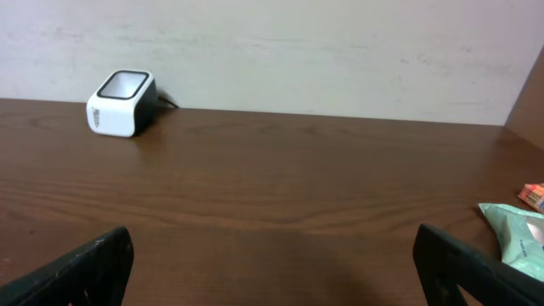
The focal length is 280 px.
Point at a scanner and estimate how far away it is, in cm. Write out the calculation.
Location: (121, 104)
Endpoints: (87, 103), (157, 103)
Span in pixels = 157 - 87 = 70 px
Real span: about 12.1 cm
Depth = focal length * real span / span in pixels = 280 * 12.1 / 70 = 48.4 cm
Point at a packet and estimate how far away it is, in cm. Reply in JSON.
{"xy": [514, 238], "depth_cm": 29.5}
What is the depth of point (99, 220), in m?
0.32
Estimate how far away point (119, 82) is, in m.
0.50
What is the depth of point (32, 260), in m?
0.27
